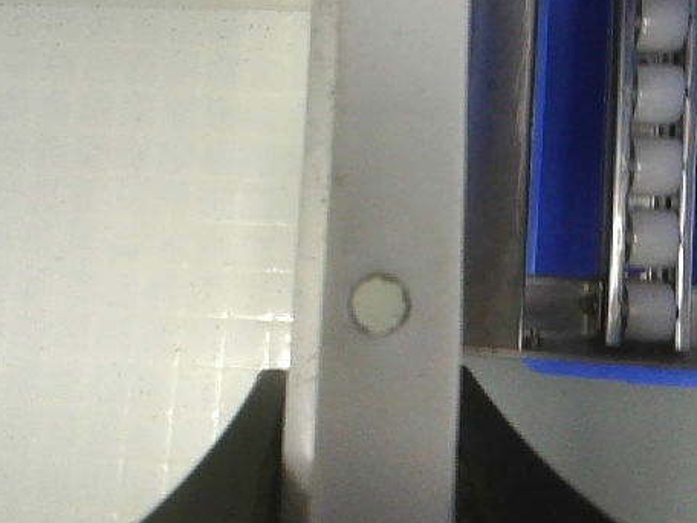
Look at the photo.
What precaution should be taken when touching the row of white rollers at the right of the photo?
Keep fingers out of the gaps.

Looking at this photo, what's the depth of the spot at (282, 227)?
Roughly 30.6 cm.

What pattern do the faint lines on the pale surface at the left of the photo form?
Grid

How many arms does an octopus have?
Eight arms

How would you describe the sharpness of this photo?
The photo is rather soft and blurry, with little fine detail.

